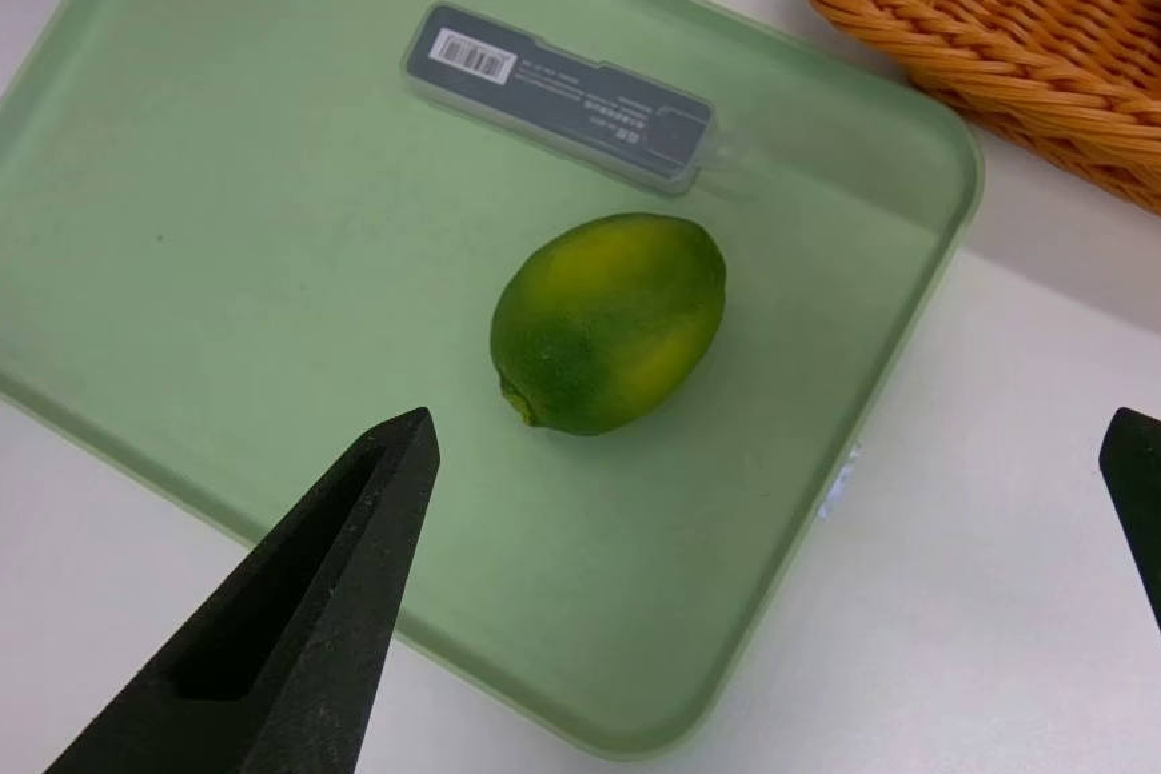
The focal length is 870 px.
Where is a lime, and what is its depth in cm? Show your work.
Pixel: (610, 304)
Edges: (500, 384), (721, 255)
Apparent span = sqrt((721 - 500)^2 + (384 - 255)^2) = 256 px
True span: about 8.5 cm
Depth = focal length * true span / apparent span = 870 * 8.5 / 256 = 28.9 cm
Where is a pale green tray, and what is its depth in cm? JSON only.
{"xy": [224, 240], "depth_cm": 35.5}
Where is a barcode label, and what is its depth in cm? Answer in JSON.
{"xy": [455, 51], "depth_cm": 33.9}
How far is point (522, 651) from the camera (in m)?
0.318
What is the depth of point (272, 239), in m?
0.353
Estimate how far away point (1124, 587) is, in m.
0.303
